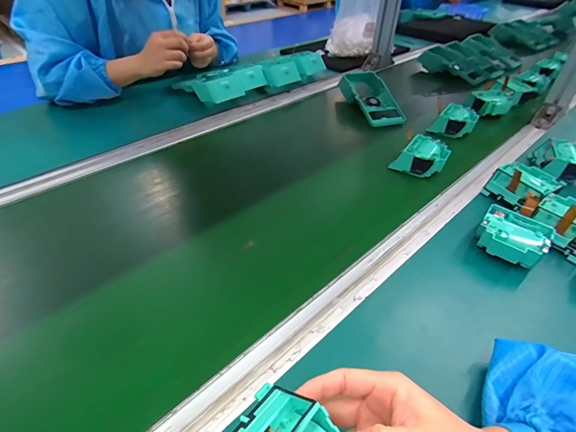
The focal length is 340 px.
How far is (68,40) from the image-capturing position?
70.4 cm

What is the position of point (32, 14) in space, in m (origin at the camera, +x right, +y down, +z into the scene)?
(-0.520, -0.410, 0.697)

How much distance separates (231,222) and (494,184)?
1.897 feet

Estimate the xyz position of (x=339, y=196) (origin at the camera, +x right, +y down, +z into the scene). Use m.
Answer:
(0.120, -0.045, 0.790)

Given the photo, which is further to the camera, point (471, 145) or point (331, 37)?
point (331, 37)

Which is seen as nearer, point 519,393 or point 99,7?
point 519,393

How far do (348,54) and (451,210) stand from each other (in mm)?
678

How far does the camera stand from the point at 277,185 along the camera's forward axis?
834mm

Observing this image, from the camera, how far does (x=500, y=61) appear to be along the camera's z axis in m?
1.036

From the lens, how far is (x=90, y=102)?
742 mm

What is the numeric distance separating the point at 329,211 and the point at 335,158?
125 millimetres

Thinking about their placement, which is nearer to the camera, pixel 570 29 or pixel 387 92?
pixel 387 92

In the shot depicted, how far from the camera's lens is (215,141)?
2.689ft

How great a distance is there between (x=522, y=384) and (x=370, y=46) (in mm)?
951

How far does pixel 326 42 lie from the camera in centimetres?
107.0

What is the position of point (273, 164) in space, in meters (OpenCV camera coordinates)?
(-0.035, -0.125, 0.822)

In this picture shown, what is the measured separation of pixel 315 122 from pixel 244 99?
0.571 ft

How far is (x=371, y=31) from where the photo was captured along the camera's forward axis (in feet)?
3.176

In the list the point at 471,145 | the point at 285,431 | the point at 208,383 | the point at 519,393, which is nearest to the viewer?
the point at 285,431

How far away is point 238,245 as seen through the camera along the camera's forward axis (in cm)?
87.3

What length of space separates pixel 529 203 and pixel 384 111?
0.376 m

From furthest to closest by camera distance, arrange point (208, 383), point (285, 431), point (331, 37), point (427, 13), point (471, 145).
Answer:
point (427, 13)
point (331, 37)
point (471, 145)
point (208, 383)
point (285, 431)

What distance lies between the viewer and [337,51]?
100.1cm
